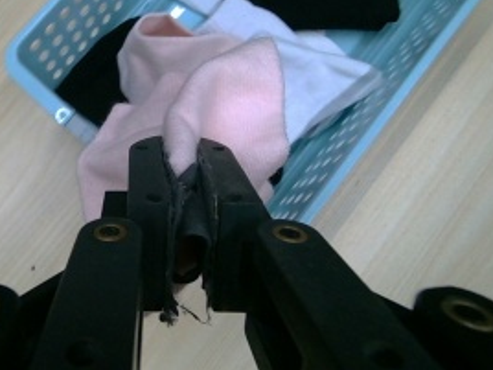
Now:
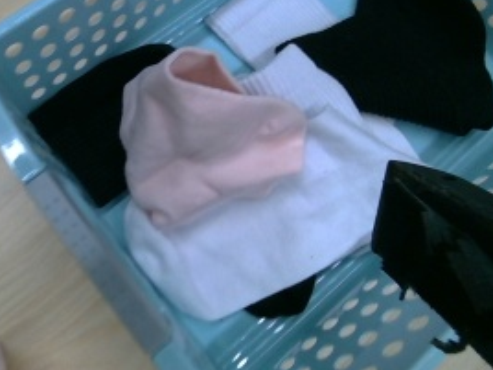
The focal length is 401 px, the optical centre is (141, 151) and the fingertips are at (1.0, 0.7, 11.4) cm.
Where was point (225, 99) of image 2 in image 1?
[181, 42]
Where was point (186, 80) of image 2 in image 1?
[152, 35]
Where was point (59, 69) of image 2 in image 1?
[68, 52]
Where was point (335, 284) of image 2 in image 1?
[302, 160]
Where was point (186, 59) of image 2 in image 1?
[149, 22]
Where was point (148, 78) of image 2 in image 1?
[127, 40]
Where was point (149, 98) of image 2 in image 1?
[132, 54]
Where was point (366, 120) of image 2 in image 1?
[300, 35]
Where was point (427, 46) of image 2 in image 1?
out of view
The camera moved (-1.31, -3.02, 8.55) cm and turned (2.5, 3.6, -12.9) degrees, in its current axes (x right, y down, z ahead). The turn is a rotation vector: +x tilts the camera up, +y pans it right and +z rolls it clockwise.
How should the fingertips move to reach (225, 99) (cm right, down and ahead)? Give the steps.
Match in image 1: (181, 42)
Lens distortion: small
Without the rotation = (181, 42) rotated by (-2.5, -3.6, 12.9) degrees = (177, 70)
Disparity in x = 177 - 225 = -48 px
Pixels from centre = 177 - 141 = 36 px
Depth = (focal length * move right - pixels from centre * move ahead) / disparity = (401 * (-1.31) - 36 * 8.55) / (-48) = (-525.31 - 307.8) / (-48) = -833.11 / (-48) = 17.4 cm
Right of the camera = (x - centre x) * depth / focal length = (225 - 141) * 17.4 / 401 = 3.6 cm
Down from the camera = (y - centre y) * depth / focal length = (99 - 151) * 17.4 / 401 = -2.3 cm
Offset = (right, down, depth) - fingertips = (3.6, -2.3, 17.4) - (1.0, 0.7, 11.4) = (2.6, -3.0, 6.0) cm
Between the fingers? no
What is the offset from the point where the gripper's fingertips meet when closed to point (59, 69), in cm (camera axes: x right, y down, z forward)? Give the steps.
Match in image 1: (68, 52)
Lens distortion: small
Without the rotation = (68, 52) rotated by (-2.5, -3.6, 12.9) degrees = (65, 53)
Disparity in y = 53 - 69 = -16 px
Pixels from centre = 53 - 151 = -98 px
Depth = (focal length * move down - pixels from centre * move ahead) / disparity = (401 * (-3.02) - (-98) * 8.55) / (-16) = (-1211.02 - (-837.9)) / (-16) = -373.12 / (-16) = 23.3 cm
Right of the camera = (x - centre x) * depth / focal length = (59 - 141) * 23.3 / 401 = -4.8 cm
Down from the camera = (y - centre y) * depth / focal length = (69 - 151) * 23.3 / 401 = -4.8 cm
Offset = (right, down, depth) - fingertips = (-4.8, -4.8, 23.3) - (1.0, 0.7, 11.4) = (-5.8, -5.5, 11.9) cm
Between the fingers? no
